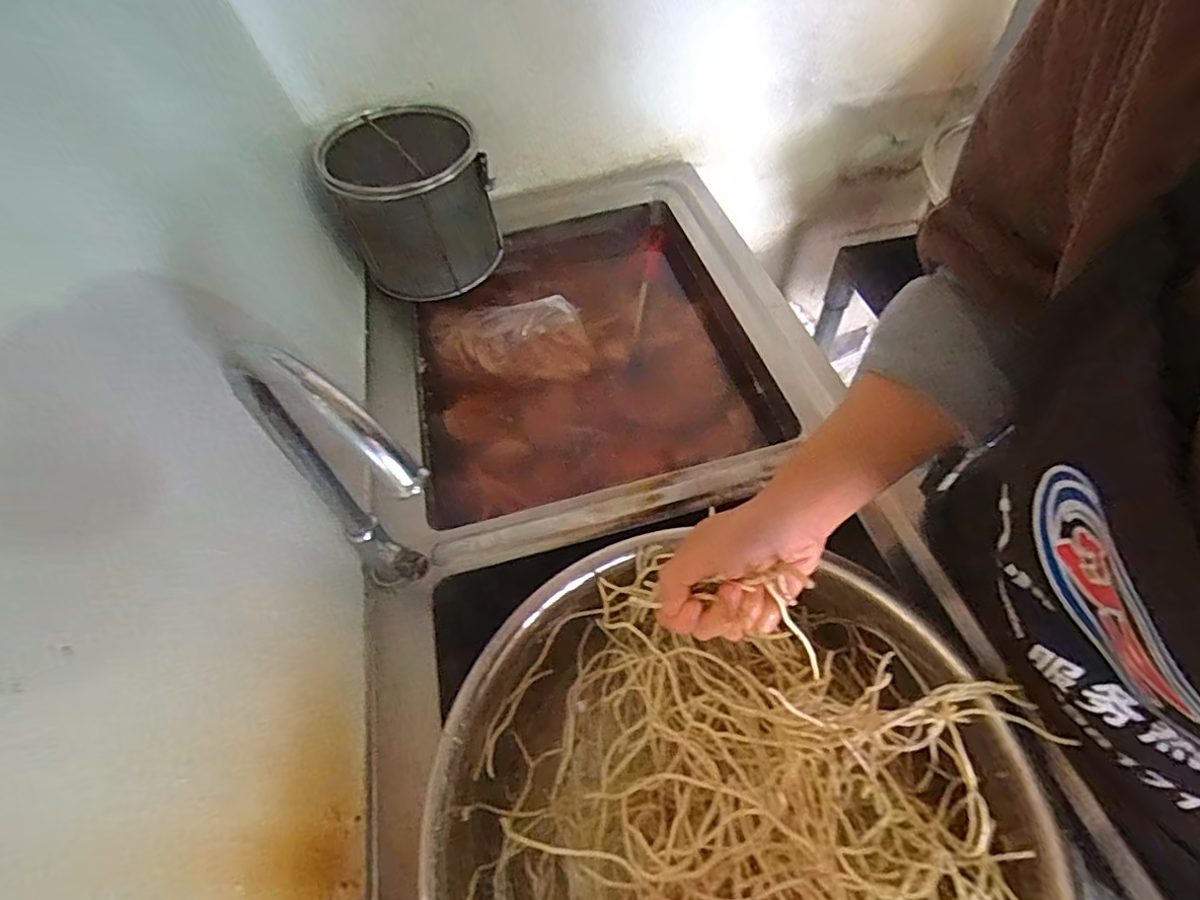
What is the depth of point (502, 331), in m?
0.773
